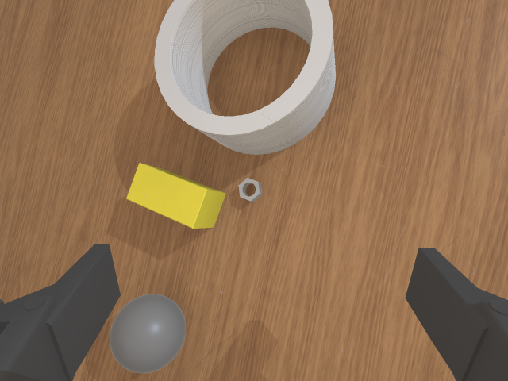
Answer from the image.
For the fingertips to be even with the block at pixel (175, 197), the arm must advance 0.07 m.
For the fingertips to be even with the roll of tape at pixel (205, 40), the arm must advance 0.12 m.
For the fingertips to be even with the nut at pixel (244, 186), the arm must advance 0.09 m.
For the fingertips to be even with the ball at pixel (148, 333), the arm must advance 0.03 m.
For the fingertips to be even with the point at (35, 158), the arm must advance 0.15 m.
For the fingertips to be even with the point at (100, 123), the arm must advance 0.14 m.
